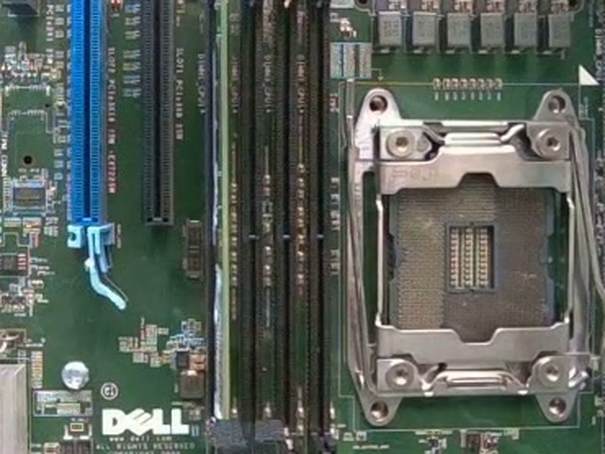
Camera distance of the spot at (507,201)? The spot at (507,201) is at a depth of 21.0 centimetres.
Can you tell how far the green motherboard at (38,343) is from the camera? From the viewpoint of this photo, the green motherboard at (38,343) is 19.1 centimetres away.
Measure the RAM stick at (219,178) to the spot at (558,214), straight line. The vector from the RAM stick at (219,178) to the spot at (558,214) has a length of 10.7 centimetres.
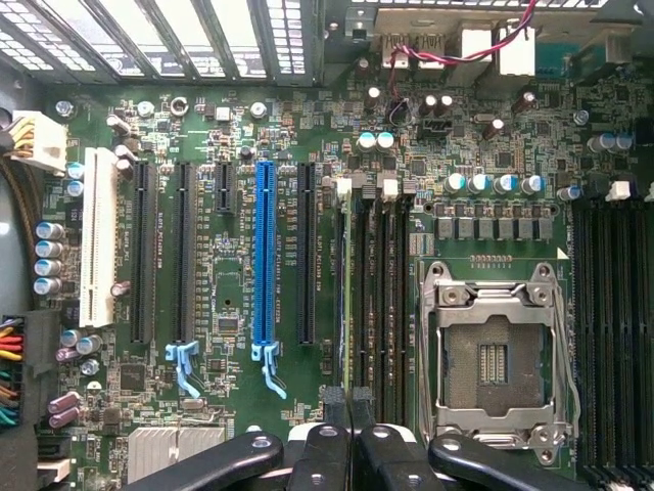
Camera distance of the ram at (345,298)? The ram at (345,298) is at a depth of 20.1 centimetres.
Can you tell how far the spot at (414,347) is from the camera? From the viewpoint of this photo, the spot at (414,347) is 20.7 centimetres away.
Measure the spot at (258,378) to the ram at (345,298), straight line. The vector from the spot at (258,378) to the ram at (345,298) has a length of 6.2 centimetres.
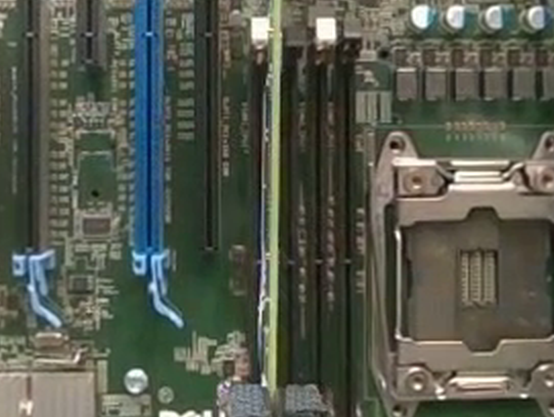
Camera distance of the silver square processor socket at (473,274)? The silver square processor socket at (473,274) is at a depth of 29.4 centimetres.
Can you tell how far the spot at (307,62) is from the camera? From the viewpoint of this photo, the spot at (307,62) is 28.0 centimetres away.
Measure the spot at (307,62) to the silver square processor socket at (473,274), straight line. The vector from the spot at (307,62) to the silver square processor socket at (473,274) has a length of 9.5 centimetres.
